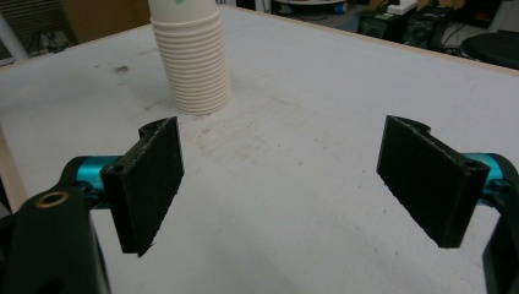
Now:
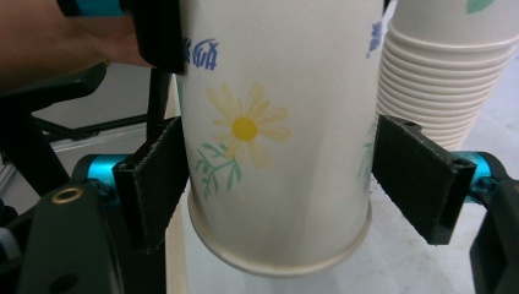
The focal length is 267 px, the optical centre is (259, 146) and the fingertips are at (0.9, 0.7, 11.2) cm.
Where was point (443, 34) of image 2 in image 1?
[178, 18]
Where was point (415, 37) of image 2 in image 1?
[168, 22]
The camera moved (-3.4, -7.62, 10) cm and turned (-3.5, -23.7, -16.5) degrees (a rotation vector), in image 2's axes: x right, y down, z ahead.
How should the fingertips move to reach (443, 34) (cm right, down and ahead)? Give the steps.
Same point in image 1: (178, 18)
Lens distortion: small
Without the rotation = (178, 18) rotated by (3.5, 23.7, 16.5) degrees = (332, -4)
Parallax in x = 332 - 443 = -111 px
Pixels from centre = 332 - 259 = 73 px
Depth = (focal length * move right - pixels from centre * move ahead) / parallax = (267 * (-3.4) - 73 * 10) / (-111) = (-907.8 - 730) / (-111) = -1637.8 / (-111) = 14.8 cm
Right of the camera = (x - centre x) * depth / focal length = (443 - 259) * 14.8 / 267 = 10.2 cm
Down from the camera = (y - centre y) * depth / focal length = (34 - 146) * 14.8 / 267 = -6.2 cm
Offset = (right, down, depth) - fingertips = (10.2, -6.2, 14.8) - (0.9, 0.7, 11.2) = (9.3, -6.9, 3.6) cm
If I closed now, would that point be between the fingertips? no
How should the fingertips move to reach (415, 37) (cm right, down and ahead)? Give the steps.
Same point in image 1: (168, 22)
Lens distortion: small
Without the rotation = (168, 22) rotated by (3.5, 23.7, 16.5) degrees = (321, 0)
Parallax in x = 321 - 415 = -94 px
Pixels from centre = 321 - 259 = 62 px
Depth = (focal length * move right - pixels from centre * move ahead) / parallax = (267 * (-3.4) - 62 * 10) / (-94) = (-907.8 - 620) / (-94) = -1527.8 / (-94) = 16.3 cm
Right of the camera = (x - centre x) * depth / focal length = (415 - 259) * 16.3 / 267 = 9.5 cm
Down from the camera = (y - centre y) * depth / focal length = (37 - 146) * 16.3 / 267 = -6.7 cm
Offset = (right, down, depth) - fingertips = (9.5, -6.7, 16.3) - (0.9, 0.7, 11.2) = (8.6, -7.4, 5.1) cm
If I closed now, would that point be between the fingertips? no
